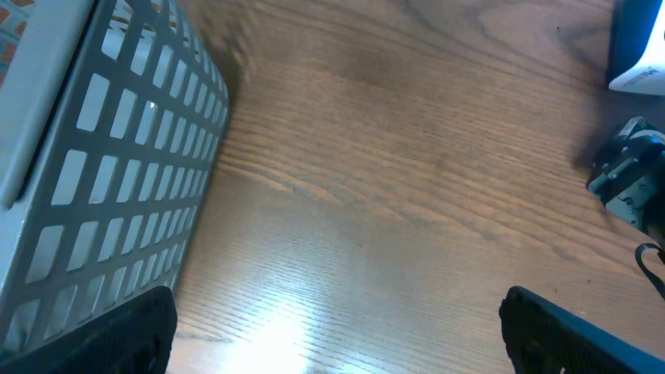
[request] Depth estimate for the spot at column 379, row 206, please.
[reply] 38.8 centimetres.
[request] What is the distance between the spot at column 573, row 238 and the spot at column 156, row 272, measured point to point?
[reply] 43.8 centimetres.
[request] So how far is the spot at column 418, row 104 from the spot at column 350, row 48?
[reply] 10.3 centimetres.
